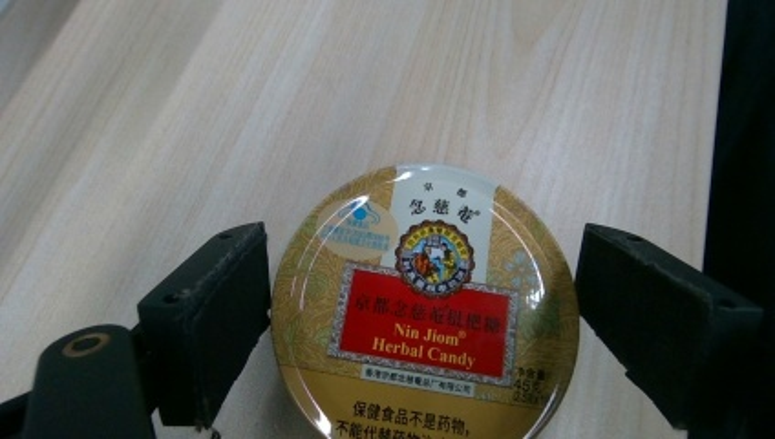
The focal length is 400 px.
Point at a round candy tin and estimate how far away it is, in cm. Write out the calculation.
Pixel: (426, 310)
Endpoints: (273, 301), (574, 301)
Apparent size = 574 - 273 = 301 px
Physical size ≈ 6.9 cm
Depth = focal length * physical size / apparent size = 400 * 6.9 / 301 = 9.2 cm
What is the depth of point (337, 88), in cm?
12.9
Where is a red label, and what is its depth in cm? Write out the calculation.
Pixel: (404, 326)
Endpoints: (346, 309), (505, 337)
Apparent size = sqrt((505 - 346)^2 + (337 - 309)^2) = 161 px
Physical size ≈ 3.6 cm
Depth = focal length * physical size / apparent size = 400 * 3.6 / 161 = 8.9 cm
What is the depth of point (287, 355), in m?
0.086
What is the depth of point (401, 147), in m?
0.125
